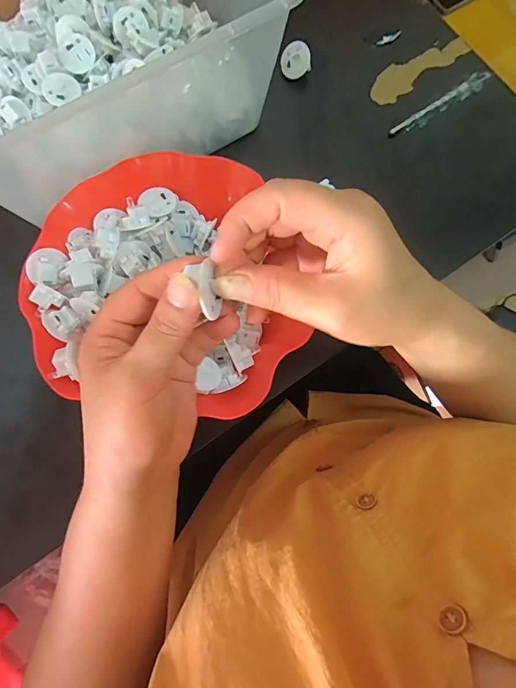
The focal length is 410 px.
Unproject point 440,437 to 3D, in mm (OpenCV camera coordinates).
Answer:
(126, 64, 283)

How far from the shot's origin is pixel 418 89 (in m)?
0.45

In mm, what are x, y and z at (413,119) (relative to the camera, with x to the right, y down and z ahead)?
(164, -236, 432)

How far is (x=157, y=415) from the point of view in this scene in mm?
217

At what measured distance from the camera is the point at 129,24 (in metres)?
0.38

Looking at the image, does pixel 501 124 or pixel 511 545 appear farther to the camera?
pixel 501 124

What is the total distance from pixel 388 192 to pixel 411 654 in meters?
0.38

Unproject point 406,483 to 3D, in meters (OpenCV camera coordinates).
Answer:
(0.092, 0.087, 0.256)

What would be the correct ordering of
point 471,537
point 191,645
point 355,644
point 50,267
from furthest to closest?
point 50,267 > point 191,645 > point 471,537 > point 355,644

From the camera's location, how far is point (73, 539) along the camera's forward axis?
0.24 m

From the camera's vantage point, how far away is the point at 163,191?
35.9 cm

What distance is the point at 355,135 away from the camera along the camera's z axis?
431mm

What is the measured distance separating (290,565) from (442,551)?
0.266 feet

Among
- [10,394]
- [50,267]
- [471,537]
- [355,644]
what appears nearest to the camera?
[355,644]

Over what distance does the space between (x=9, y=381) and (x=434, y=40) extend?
1.875 feet

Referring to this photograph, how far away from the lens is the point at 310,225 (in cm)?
19.3

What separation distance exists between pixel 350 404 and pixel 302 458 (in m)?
0.13

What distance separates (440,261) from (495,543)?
272 millimetres

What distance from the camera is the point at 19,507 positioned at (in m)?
0.35

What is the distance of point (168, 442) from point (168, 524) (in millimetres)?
71

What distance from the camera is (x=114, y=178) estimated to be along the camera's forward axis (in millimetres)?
344

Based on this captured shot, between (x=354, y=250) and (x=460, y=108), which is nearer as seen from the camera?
(x=354, y=250)
